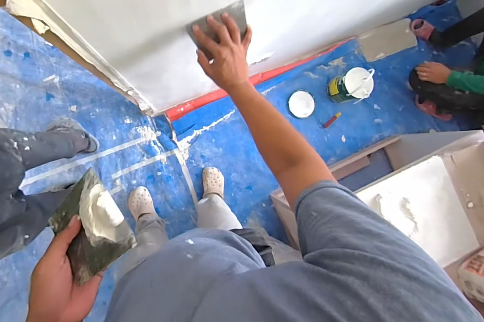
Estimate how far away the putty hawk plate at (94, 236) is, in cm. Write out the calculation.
Edge pixels: (74, 184), (120, 257)
Physical size ≈ 11.9 cm
Size in the image = √((120 - 74)² + (257 - 184)²) = 86 px
Focal length ≈ 250 px
Depth = focal length × physical size / size in the image = 250 × 11.9 / 86 = 34.6 cm
